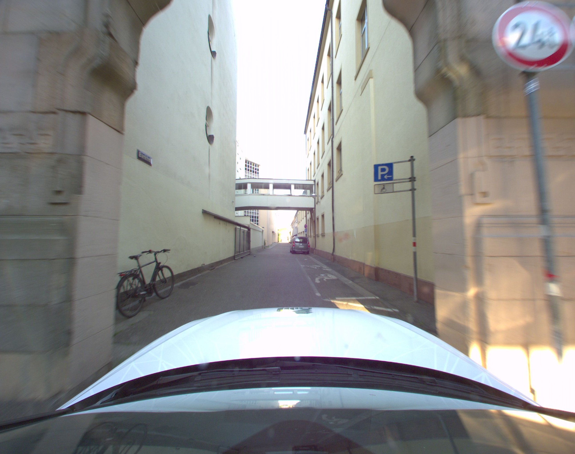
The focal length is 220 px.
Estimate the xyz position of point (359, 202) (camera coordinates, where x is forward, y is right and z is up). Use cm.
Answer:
(846, 267, 91)

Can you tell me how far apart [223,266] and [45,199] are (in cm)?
894

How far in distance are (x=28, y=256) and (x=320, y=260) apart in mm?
13739

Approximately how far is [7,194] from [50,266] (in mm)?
789

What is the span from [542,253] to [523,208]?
1.33 feet

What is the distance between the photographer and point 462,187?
6.59 feet

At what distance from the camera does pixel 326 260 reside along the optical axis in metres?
14.4

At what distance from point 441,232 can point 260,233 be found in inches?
1038

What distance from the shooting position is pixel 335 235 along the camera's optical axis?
491 inches

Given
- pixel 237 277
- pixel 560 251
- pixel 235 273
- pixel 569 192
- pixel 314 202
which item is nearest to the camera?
pixel 560 251

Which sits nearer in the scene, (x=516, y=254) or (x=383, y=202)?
(x=516, y=254)

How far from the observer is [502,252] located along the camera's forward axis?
1.86 m

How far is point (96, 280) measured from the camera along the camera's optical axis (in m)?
1.99

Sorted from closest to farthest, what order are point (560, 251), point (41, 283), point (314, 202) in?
point (41, 283) → point (560, 251) → point (314, 202)

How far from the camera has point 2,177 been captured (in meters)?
1.88

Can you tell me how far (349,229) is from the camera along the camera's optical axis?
9835 mm

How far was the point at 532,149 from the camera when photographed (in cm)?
204

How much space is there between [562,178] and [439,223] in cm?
113

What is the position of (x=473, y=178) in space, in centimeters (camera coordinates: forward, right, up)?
(200, 170, 44)

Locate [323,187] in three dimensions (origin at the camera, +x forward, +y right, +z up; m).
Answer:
(17.48, 2.57, 3.10)

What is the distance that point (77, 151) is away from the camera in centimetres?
192

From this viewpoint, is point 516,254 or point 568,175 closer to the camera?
point 516,254

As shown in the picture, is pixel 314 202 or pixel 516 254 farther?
pixel 314 202
